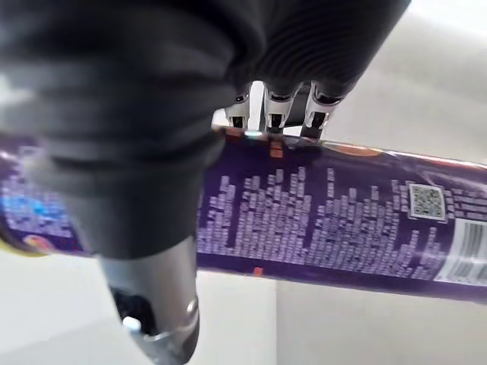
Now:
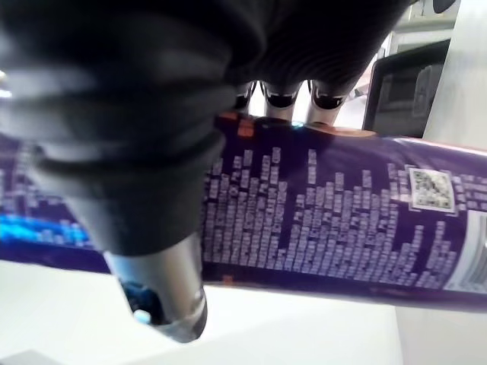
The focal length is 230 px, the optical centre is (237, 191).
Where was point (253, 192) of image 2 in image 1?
moved
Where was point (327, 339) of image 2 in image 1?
[216, 315]
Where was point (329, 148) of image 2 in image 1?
moved
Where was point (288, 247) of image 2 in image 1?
moved
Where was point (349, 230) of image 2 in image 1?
moved
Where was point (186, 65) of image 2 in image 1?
on the gripper
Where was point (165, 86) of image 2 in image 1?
on the gripper
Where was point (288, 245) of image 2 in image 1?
moved
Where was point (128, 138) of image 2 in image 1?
on the gripper
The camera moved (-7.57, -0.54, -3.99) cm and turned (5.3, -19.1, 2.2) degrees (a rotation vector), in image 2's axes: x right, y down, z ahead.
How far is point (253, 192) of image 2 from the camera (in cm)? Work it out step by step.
In image 1: it moved, so can't triangulate
Depth ~ 8.0 cm
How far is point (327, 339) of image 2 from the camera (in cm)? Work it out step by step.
In image 1: (216, 315)
Lens distortion: small
With the camera's turn undone = (216, 315) rotated by (-5.3, 19.1, -2.2) degrees = (301, 348)
Parallax in x = 301 - 327 = -26 px
Pixels from centre = 301 - 237 = 64 px
Depth = (focal length * move right - pixels from centre * move ahead) / parallax = (230 * (-7.57) - 64 * (-3.99)) / (-26) = (-1741.1 - (-255.36)) / (-26) = -1485.74 / (-26) = 57.1 cm
